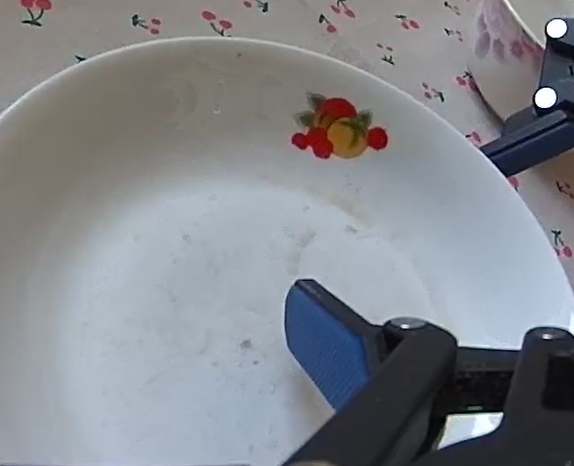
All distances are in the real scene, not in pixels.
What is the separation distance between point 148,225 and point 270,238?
0.037m

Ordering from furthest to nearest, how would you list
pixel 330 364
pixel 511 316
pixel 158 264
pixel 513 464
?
pixel 511 316, pixel 158 264, pixel 330 364, pixel 513 464

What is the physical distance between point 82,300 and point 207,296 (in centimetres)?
3.4

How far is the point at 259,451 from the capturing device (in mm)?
154

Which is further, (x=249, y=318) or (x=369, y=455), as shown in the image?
(x=249, y=318)

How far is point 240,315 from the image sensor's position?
17.4 cm

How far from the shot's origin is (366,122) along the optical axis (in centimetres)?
20.9

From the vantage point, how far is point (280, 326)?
17.7 cm

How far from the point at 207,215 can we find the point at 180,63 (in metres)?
0.044

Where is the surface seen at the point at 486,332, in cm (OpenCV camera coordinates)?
(6.2, 3.1, 19.3)

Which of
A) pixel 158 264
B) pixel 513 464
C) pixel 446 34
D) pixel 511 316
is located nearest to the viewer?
pixel 513 464

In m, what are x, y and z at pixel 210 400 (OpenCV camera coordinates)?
(-0.017, 0.041, 0.158)

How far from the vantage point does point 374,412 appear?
8.3 cm

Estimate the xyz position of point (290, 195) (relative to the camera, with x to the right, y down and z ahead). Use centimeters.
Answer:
(0.1, -1.1, 20.1)

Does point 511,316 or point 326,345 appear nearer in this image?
point 326,345

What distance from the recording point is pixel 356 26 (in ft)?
0.997

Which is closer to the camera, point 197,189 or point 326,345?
point 326,345

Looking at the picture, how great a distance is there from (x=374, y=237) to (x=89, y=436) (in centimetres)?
10.8

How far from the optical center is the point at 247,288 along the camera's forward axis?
17.9 cm

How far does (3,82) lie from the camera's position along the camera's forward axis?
0.193 m

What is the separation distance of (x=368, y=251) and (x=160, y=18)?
0.124 m

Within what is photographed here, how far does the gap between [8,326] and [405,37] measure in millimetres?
248

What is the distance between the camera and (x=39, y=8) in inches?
8.62
